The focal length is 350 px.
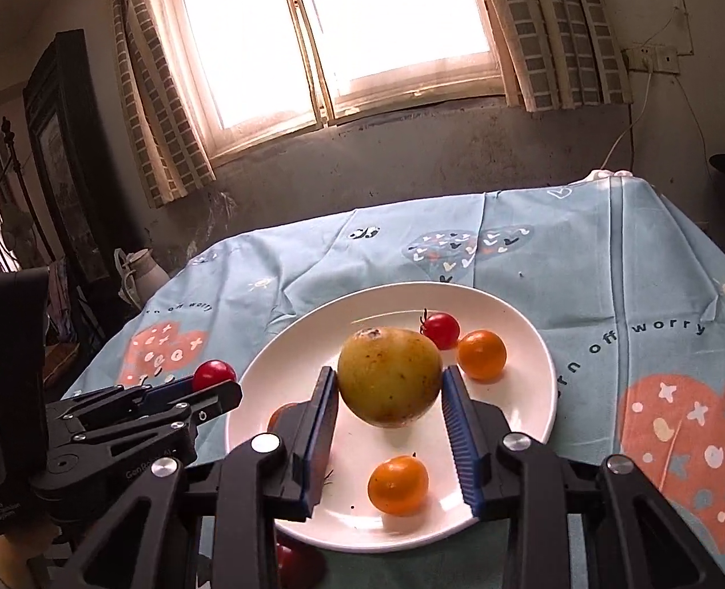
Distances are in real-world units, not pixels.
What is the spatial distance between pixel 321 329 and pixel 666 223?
440mm

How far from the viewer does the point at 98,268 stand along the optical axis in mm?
1404

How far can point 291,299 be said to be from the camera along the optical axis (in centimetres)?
42.8

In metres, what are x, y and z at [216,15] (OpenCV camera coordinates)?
(-0.573, -1.023, 0.918)

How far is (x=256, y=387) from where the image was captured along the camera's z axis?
0.998 feet

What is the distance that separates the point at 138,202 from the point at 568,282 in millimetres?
1722

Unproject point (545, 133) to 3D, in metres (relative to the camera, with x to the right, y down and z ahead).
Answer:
(0.519, -0.466, 0.839)

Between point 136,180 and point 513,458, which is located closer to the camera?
point 513,458

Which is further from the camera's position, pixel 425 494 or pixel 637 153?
pixel 637 153

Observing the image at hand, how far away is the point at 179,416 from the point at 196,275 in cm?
55.0

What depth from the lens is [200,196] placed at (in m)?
1.271

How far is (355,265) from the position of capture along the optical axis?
45.3 centimetres

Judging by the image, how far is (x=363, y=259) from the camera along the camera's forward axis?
462mm

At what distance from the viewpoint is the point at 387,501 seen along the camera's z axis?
7.15 inches

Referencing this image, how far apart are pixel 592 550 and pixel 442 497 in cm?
15.9

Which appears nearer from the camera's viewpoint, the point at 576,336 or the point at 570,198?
the point at 576,336

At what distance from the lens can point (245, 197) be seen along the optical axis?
48.30 inches
